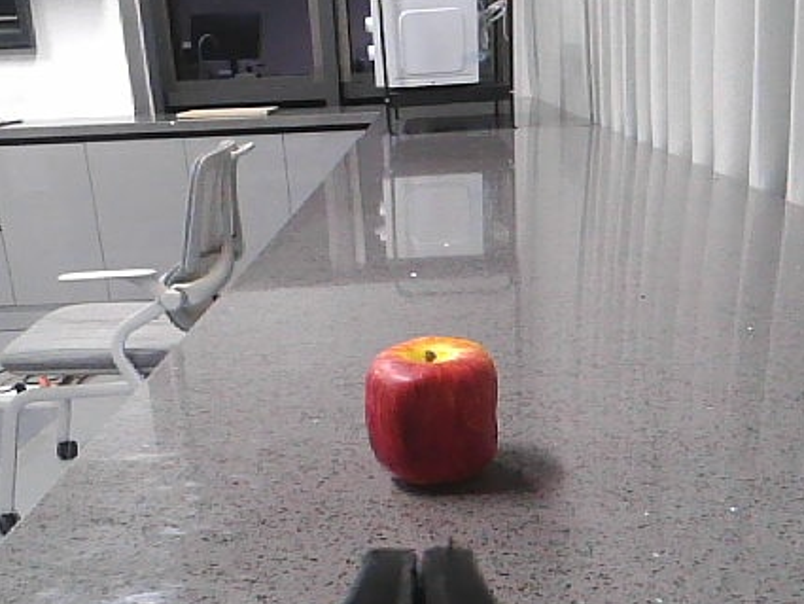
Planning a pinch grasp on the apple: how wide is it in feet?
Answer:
0.2 ft.
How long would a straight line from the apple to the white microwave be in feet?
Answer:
7.9 ft.
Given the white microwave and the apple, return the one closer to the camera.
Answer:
The apple.
